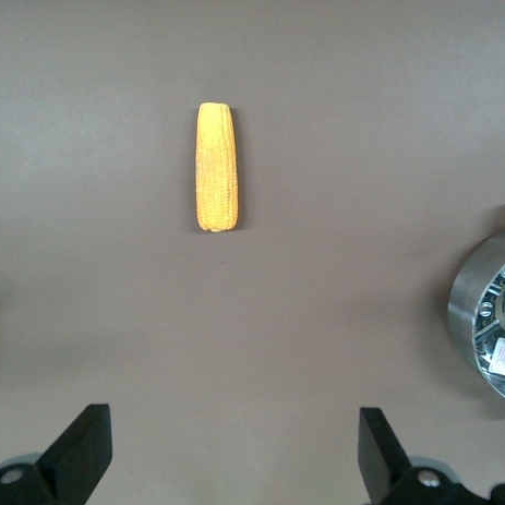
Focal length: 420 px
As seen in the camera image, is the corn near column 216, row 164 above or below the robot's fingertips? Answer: above
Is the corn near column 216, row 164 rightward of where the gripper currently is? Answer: no
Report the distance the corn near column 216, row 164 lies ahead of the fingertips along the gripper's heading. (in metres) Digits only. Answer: 0.366
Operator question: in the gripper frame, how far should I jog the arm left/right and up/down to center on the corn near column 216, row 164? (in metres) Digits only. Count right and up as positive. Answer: -0.046, 0.139
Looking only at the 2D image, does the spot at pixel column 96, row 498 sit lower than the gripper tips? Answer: yes
